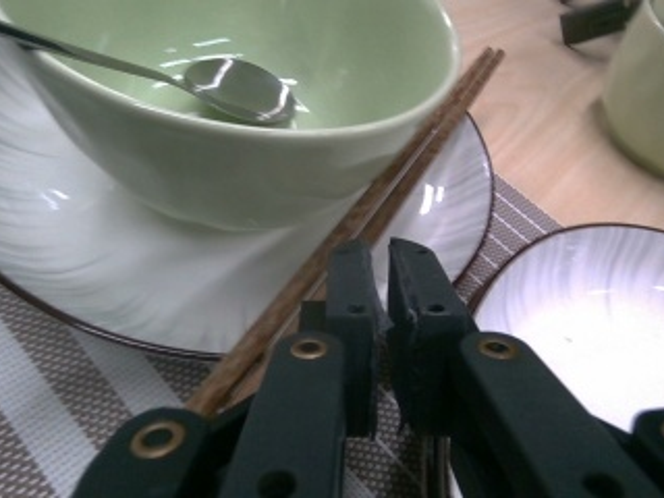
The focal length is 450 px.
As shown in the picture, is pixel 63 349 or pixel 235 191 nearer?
pixel 235 191

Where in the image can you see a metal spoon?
(241,88)

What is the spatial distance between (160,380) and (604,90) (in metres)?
0.281

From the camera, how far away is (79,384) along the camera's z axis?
0.122 meters

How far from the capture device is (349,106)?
17.6cm

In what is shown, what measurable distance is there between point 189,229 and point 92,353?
0.170ft

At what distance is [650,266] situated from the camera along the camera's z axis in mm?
160

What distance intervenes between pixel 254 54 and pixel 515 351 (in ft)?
0.524

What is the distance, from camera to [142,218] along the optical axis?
6.18 inches

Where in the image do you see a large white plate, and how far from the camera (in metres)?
(642, 312), 0.163 metres

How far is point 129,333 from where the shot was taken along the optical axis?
0.109m

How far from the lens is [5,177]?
137 millimetres

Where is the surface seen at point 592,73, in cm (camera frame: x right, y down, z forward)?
(18.6, -12.5, 31.8)

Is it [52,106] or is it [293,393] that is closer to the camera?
[293,393]

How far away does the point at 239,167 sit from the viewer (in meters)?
0.097

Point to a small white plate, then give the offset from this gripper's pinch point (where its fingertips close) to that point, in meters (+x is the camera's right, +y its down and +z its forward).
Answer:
[19, 227], offset (-0.102, -0.013, 0.018)

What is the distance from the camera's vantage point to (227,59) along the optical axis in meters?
0.179

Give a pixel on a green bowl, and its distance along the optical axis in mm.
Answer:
(237,156), 93 mm

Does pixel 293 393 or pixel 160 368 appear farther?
pixel 160 368

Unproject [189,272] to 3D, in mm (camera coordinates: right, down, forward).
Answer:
(-47, 8, 150)

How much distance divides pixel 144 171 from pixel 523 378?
0.089 meters
